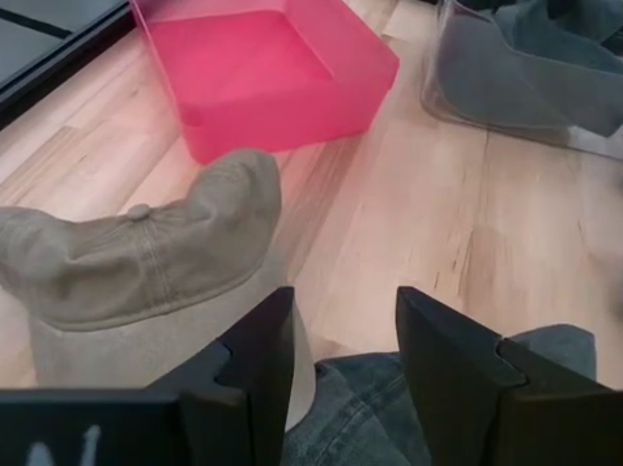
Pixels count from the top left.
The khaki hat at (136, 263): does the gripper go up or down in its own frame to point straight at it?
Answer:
down
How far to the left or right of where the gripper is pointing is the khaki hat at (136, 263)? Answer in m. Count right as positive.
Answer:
-0.093
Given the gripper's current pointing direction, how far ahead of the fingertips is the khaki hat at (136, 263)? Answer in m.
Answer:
0.088
